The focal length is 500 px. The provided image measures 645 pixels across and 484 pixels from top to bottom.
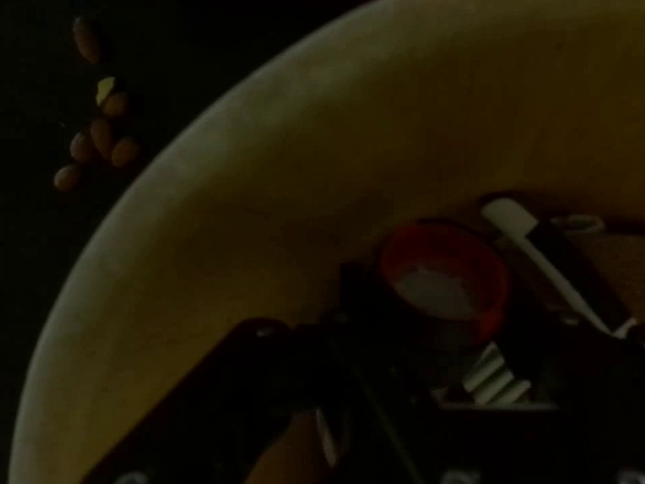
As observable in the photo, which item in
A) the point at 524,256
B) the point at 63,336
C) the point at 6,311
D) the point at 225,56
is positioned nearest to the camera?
the point at 63,336

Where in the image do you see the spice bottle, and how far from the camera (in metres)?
[438, 289], 0.152 metres

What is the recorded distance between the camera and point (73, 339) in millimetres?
116

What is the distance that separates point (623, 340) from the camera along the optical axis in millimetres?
123

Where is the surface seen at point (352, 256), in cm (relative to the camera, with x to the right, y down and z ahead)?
(1.1, 0.5, 18.1)

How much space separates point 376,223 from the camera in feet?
0.573

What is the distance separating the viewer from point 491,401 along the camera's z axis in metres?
0.183

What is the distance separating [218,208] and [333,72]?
4.0 centimetres

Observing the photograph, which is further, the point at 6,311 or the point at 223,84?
the point at 6,311

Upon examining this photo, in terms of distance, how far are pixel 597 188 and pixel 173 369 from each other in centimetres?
16.4

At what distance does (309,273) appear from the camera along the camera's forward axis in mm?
173

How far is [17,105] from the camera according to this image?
0.263 metres

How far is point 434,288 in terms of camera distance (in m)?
0.153

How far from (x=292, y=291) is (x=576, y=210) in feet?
0.419

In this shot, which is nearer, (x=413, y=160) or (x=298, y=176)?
(x=298, y=176)

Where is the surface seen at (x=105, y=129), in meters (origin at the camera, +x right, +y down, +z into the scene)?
(-0.112, -0.058, 0.258)

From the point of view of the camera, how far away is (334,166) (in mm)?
125

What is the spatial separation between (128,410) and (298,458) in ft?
0.382
